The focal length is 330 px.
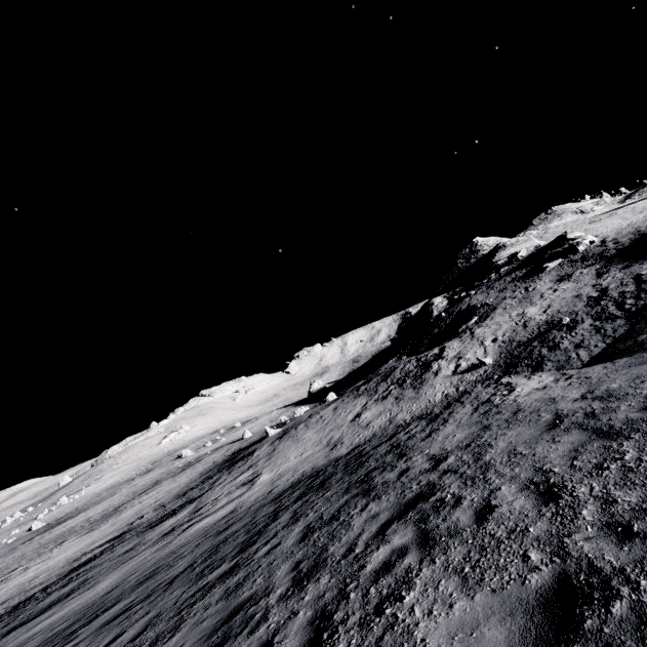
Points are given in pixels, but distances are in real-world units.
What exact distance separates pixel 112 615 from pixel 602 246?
44497 mm

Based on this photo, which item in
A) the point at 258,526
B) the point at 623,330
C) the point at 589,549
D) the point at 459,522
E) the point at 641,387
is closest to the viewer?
the point at 589,549

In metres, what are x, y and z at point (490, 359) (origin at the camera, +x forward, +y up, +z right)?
(20.26, -2.24, 10.28)

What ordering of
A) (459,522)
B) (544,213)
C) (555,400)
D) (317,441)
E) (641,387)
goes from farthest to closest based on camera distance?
(544,213) → (317,441) → (555,400) → (641,387) → (459,522)

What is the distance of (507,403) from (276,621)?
1004 cm

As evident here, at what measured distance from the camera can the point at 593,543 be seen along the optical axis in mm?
3911

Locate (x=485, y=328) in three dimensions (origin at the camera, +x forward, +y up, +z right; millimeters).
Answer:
(27553, -473, 13560)

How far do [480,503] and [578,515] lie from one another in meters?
1.71

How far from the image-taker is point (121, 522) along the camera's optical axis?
95.9ft

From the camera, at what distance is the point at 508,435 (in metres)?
8.62

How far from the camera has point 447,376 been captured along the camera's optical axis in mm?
21526

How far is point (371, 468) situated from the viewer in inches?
456

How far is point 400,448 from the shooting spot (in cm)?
1244

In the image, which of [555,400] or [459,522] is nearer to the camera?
[459,522]

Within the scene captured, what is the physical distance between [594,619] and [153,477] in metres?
64.6

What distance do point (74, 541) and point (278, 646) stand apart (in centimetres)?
3563

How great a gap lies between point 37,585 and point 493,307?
140 ft

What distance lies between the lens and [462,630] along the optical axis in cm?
358

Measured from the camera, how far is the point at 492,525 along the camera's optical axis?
5150mm

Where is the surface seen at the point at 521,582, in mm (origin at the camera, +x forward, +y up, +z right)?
(3836, -3030, 2305)

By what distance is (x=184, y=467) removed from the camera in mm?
49113

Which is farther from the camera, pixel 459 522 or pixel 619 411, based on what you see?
pixel 619 411

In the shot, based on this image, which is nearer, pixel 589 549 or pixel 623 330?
pixel 589 549
